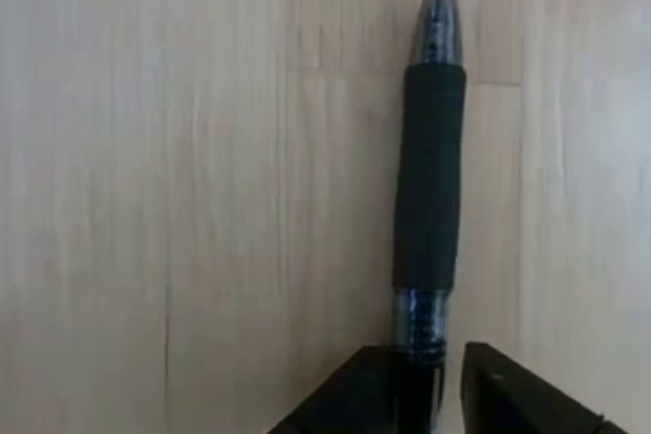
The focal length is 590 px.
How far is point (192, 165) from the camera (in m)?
0.077
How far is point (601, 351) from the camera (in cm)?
10.1
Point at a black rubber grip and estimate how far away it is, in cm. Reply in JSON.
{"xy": [427, 214], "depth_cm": 8.3}
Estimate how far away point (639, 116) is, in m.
0.097
